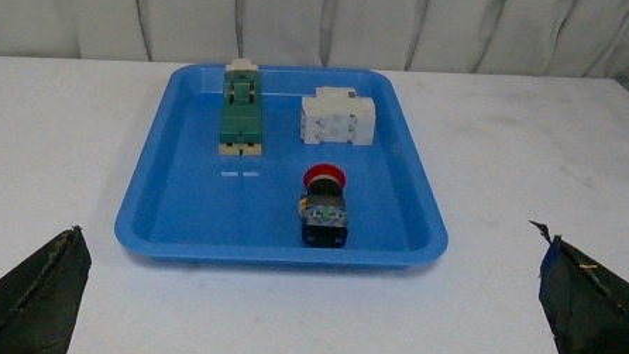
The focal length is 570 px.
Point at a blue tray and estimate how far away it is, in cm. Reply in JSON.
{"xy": [198, 203], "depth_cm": 51.2}
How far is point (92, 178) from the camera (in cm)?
54.2
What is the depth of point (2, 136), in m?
0.605
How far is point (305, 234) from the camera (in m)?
0.452
